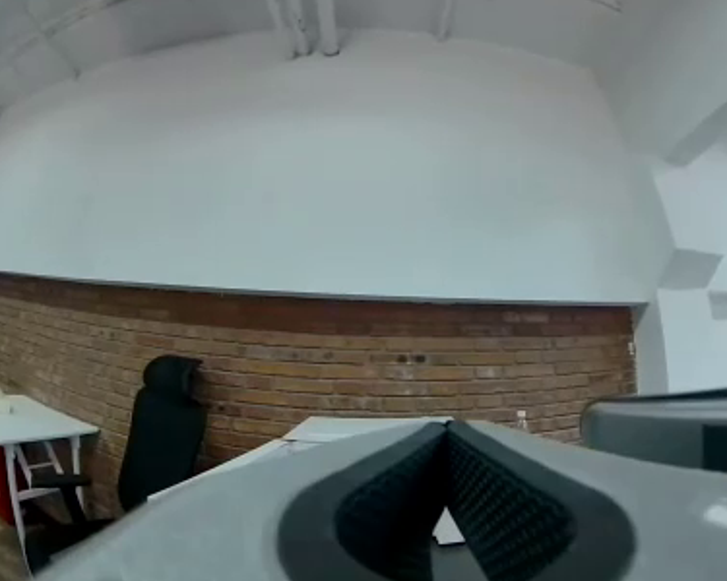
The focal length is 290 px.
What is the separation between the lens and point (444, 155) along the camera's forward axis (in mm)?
1208

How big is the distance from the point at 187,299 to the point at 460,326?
120.4 cm

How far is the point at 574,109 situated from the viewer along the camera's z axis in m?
1.241

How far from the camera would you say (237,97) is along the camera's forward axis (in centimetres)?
141.5

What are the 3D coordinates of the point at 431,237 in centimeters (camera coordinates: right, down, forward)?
(26.0, -21.2, 111.7)

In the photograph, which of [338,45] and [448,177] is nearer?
[448,177]

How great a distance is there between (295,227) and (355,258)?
278 mm

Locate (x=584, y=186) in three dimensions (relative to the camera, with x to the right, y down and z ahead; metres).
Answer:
(1.053, -0.524, 1.111)

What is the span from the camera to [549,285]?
1.015m

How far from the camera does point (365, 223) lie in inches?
45.51

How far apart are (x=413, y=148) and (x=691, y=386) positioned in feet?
5.629

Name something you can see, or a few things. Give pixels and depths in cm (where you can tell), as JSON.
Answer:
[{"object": "brick wall", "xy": [313, 357], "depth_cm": 118.3}, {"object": "black chair", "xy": [167, 423]}]

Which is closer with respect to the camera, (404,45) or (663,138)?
(663,138)

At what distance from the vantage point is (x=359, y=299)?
1.140 metres

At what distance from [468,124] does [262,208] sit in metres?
1.022

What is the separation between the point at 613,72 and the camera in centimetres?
112.7

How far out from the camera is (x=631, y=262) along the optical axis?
0.994 meters
